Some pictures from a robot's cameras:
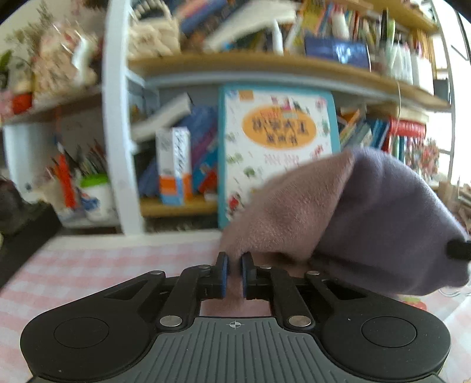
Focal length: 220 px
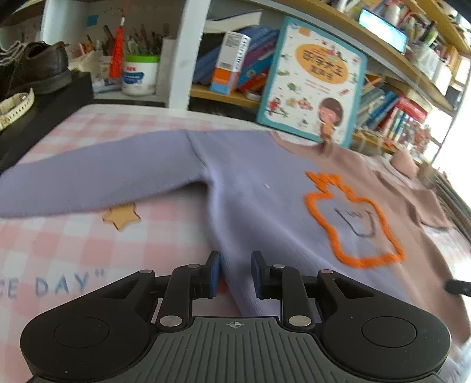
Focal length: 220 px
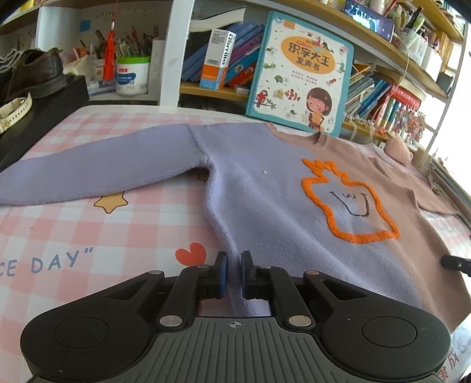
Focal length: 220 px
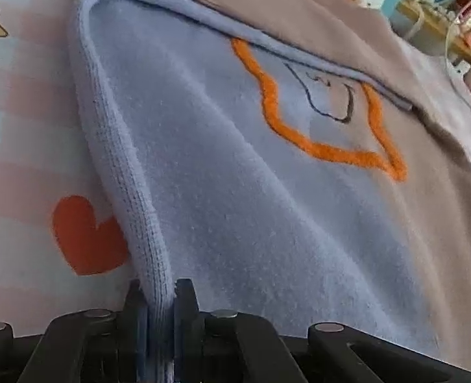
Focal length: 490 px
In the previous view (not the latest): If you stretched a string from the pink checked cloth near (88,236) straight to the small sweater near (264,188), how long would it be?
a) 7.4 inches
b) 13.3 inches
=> a
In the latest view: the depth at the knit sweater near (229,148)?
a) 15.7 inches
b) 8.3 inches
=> b
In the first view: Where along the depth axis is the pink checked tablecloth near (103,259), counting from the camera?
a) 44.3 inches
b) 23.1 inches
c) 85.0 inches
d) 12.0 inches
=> d
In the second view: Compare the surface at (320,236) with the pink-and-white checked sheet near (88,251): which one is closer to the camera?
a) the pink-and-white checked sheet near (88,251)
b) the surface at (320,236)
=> a
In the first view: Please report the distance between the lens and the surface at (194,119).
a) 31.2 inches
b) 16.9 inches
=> b
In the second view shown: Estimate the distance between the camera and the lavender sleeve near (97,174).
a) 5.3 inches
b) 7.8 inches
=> b
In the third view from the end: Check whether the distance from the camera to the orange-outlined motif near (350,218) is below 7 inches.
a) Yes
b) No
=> b
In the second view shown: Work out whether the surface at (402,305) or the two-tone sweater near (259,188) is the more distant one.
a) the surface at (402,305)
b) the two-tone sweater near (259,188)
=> b
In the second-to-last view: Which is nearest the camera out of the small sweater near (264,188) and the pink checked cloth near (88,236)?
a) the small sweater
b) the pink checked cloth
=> b
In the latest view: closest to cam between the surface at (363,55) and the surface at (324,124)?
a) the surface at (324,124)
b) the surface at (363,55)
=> a
